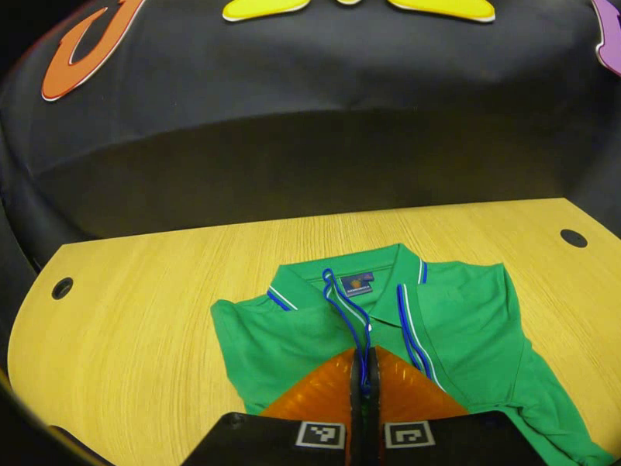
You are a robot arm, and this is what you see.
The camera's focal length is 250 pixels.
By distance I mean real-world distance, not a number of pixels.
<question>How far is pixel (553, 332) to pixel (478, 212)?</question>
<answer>23.4 cm</answer>
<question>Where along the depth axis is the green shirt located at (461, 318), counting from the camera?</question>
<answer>16.6 cm</answer>
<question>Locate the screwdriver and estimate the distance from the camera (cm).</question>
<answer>I don't see a screwdriver.</answer>
